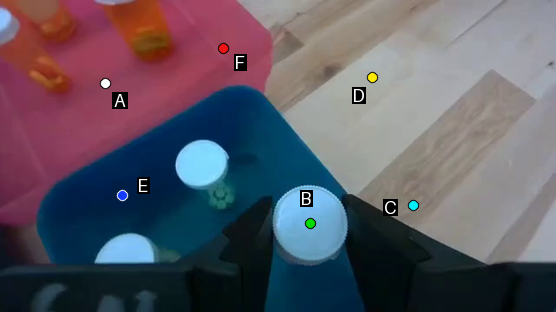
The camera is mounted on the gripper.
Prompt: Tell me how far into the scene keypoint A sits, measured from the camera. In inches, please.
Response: 9.5 in

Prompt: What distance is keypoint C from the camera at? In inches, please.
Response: 8.2 in

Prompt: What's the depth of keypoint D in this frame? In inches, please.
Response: 9.9 in

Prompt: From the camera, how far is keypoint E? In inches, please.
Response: 6.8 in

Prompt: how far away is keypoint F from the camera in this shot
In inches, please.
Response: 10.2 in

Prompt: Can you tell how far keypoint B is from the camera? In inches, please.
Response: 3.6 in

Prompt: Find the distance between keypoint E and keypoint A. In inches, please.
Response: 4.8 in

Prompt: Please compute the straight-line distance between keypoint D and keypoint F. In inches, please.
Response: 5.4 in

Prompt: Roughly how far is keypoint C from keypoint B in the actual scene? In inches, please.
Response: 5.8 in

